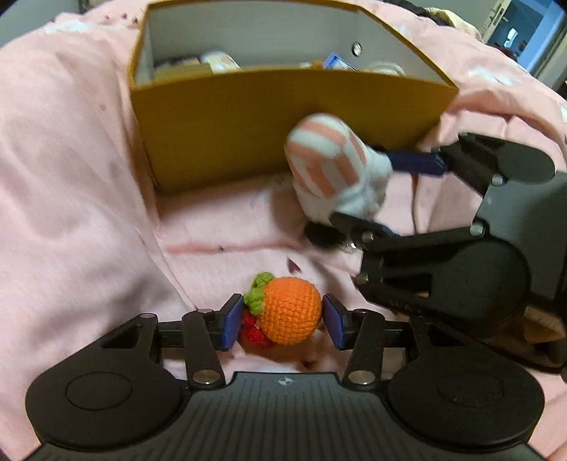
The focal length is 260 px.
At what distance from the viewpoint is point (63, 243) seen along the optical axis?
0.08 meters

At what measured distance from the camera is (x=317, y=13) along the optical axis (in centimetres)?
26.4

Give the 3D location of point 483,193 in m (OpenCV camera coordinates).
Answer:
(0.118, -0.025, 0.123)

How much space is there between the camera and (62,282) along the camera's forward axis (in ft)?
0.22

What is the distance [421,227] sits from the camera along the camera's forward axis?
0.782 ft

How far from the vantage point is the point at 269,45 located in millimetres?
299

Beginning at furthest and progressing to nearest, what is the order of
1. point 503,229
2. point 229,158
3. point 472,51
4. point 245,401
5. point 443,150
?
1. point 472,51
2. point 229,158
3. point 443,150
4. point 503,229
5. point 245,401

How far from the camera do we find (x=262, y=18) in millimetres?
254

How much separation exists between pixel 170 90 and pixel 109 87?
82 millimetres

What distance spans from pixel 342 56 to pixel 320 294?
0.37 m

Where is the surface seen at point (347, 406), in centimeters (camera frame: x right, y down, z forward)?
(1.4, 3.9, 5.0)

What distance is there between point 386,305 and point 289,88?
14.1cm

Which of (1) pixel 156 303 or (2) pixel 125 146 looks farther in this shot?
(2) pixel 125 146

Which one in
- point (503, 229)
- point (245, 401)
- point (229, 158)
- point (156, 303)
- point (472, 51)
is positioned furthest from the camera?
point (472, 51)

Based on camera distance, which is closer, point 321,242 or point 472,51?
point 321,242

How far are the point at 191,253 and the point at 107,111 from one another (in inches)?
4.99

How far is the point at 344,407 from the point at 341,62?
0.934 feet

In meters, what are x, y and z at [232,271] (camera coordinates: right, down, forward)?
(-0.038, 0.026, 0.183)

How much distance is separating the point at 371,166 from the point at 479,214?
0.10 m

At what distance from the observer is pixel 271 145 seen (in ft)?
0.66

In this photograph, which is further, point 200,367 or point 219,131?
point 219,131

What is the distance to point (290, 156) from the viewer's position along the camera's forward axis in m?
0.17

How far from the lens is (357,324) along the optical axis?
3.94 inches
